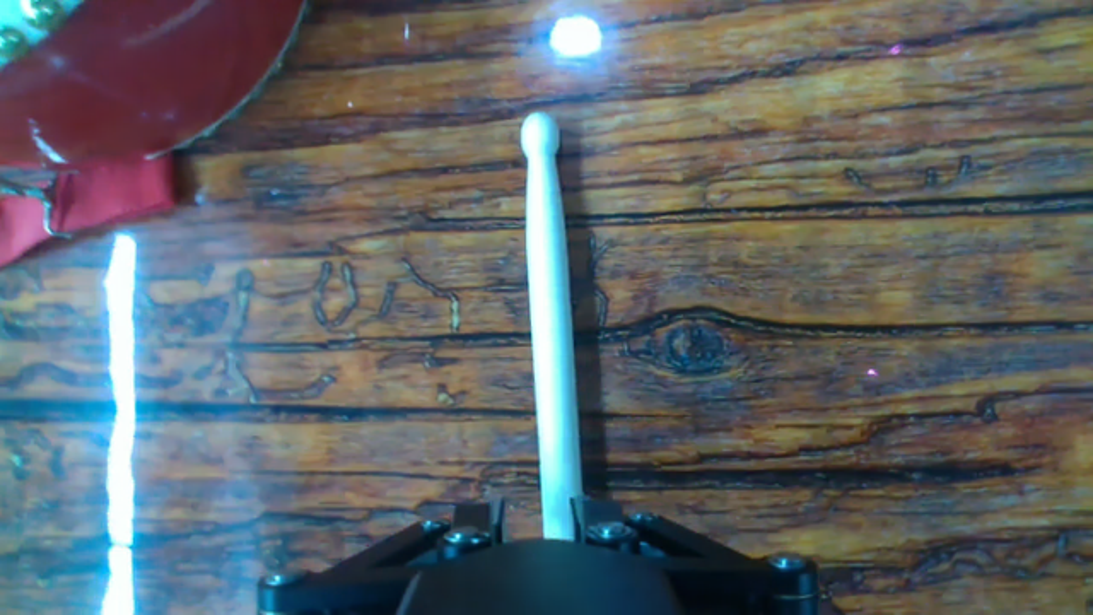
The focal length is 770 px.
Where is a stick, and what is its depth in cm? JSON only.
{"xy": [547, 308], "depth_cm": 26.5}
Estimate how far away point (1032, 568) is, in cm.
26.2
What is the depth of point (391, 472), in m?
0.294
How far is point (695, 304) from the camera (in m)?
0.283
